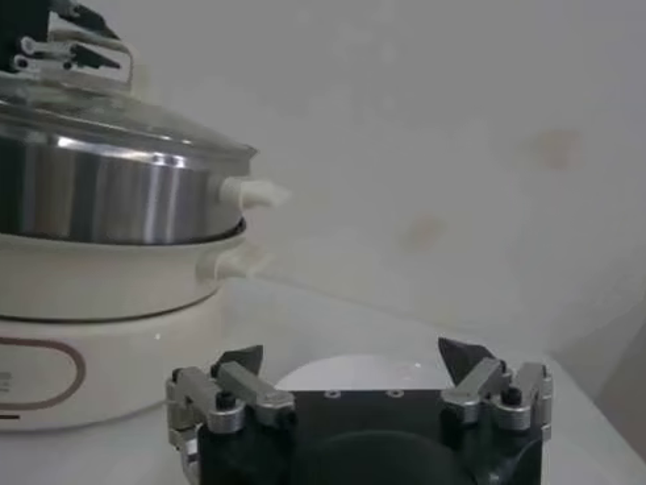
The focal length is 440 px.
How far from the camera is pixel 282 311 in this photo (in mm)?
618

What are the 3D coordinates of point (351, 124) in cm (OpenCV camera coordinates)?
(4.6, -18.4, 68.2)

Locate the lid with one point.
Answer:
(105,114)

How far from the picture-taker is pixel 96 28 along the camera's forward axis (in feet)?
1.208

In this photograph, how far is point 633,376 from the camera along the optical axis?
69.6 cm

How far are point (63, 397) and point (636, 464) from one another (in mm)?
545

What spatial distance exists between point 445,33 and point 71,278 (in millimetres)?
597

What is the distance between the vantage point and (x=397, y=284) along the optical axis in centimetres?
71.3

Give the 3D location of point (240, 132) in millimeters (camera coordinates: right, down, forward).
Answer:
(-134, -178, 711)

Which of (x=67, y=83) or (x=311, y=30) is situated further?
(x=311, y=30)

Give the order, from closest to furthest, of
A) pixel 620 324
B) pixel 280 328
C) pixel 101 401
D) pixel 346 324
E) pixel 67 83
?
pixel 101 401, pixel 67 83, pixel 280 328, pixel 346 324, pixel 620 324

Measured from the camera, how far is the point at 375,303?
28.45 inches

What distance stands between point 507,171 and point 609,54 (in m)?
0.213

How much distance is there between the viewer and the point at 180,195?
309mm

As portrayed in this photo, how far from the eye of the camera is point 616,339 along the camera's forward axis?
68.7cm

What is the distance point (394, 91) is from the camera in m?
0.664

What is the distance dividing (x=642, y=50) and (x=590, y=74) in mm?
75

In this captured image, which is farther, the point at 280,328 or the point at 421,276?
the point at 421,276
